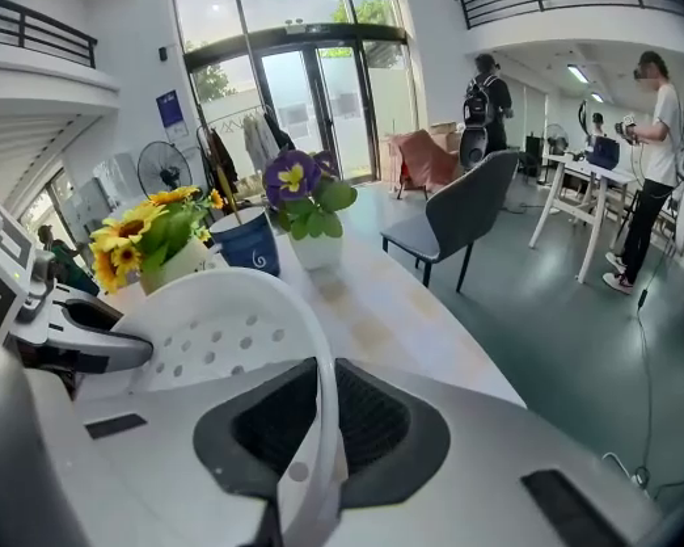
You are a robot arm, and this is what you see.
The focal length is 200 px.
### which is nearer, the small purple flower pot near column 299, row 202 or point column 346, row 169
the small purple flower pot near column 299, row 202

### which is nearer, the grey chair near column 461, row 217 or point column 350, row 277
point column 350, row 277

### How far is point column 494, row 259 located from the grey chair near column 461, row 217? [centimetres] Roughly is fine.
97 centimetres

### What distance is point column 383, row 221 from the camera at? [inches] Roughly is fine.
78 inches

